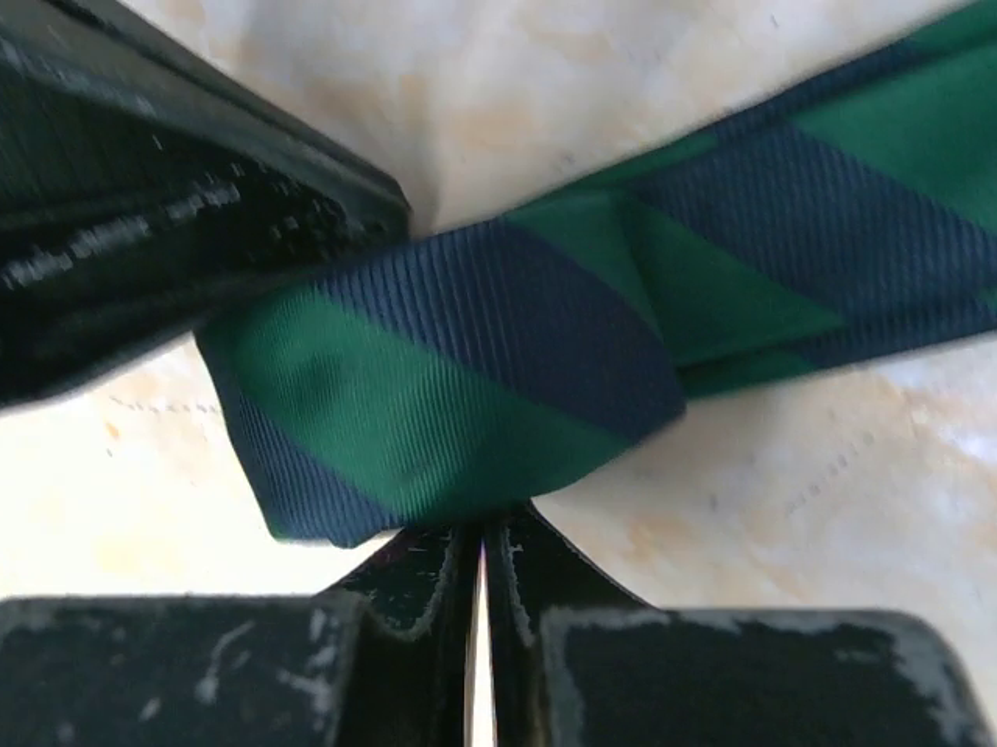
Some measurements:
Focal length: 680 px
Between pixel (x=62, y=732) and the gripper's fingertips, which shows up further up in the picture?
The gripper's fingertips
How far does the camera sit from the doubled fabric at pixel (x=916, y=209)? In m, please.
0.097
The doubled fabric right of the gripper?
Yes
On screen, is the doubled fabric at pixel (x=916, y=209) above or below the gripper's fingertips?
Above
